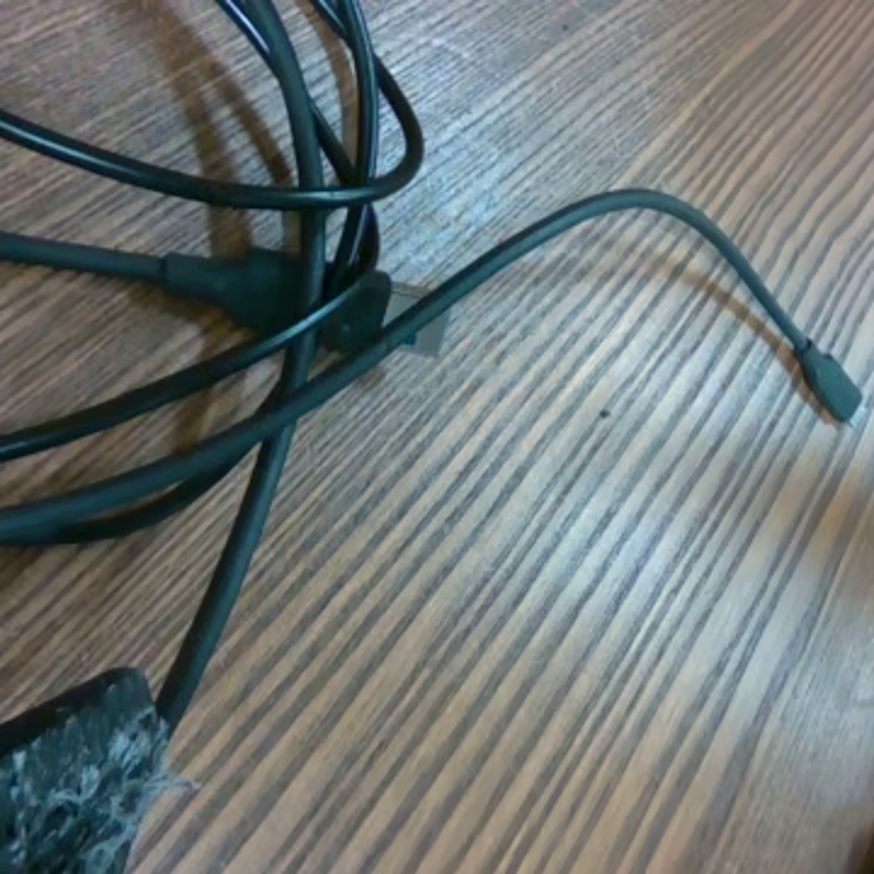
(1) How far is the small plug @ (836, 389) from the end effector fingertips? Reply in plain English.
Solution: The small plug @ (836, 389) lies roughly 7.8 inches from the fingertips.
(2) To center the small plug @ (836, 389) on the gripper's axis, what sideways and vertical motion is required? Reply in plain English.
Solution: To center the small plug @ (836, 389) on the tool axis, the gripper moves 3.8 inches right and 1.1 inches down.
